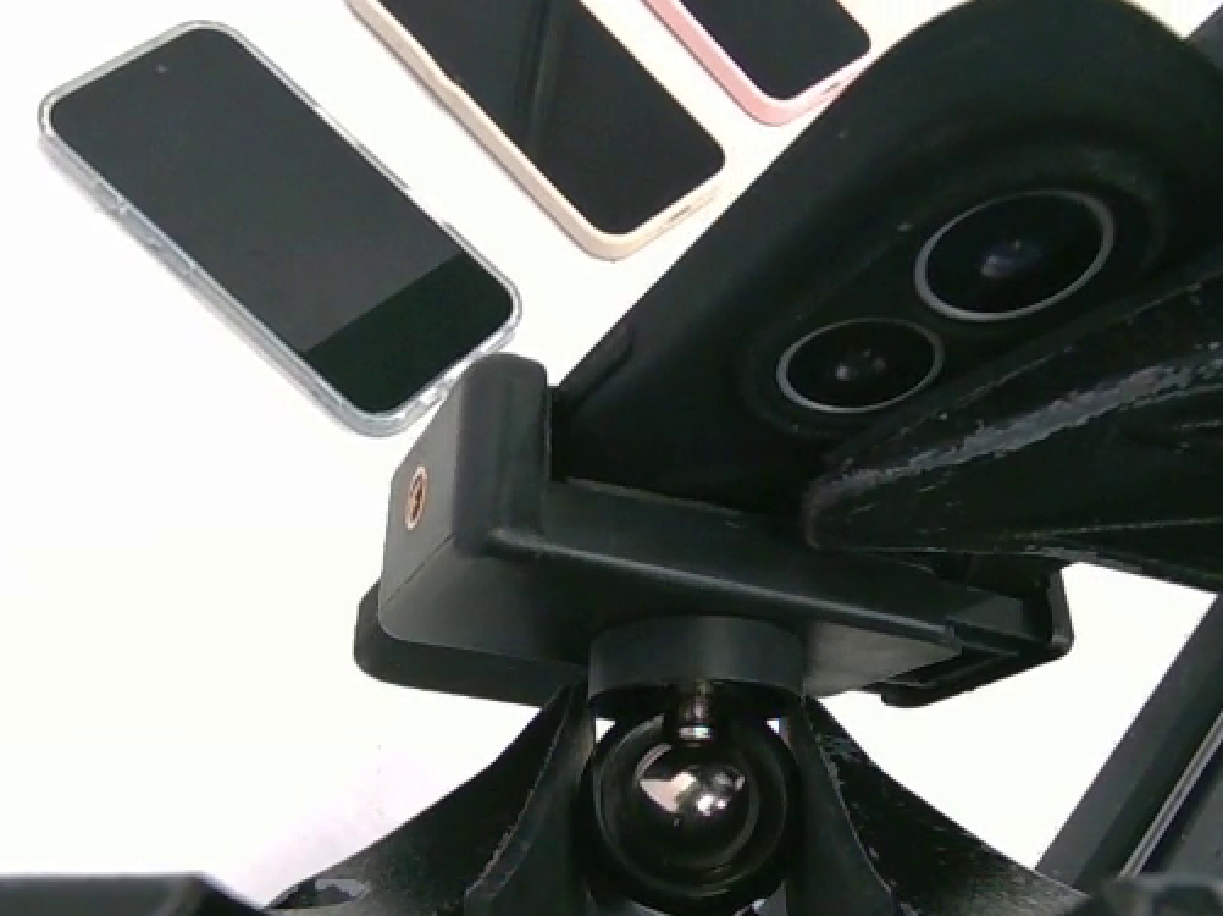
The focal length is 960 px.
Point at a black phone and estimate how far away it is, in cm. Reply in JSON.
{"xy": [1031, 157], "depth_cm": 6.7}
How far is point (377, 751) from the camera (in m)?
0.276
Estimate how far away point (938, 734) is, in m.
0.329
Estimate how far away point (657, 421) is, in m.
0.097
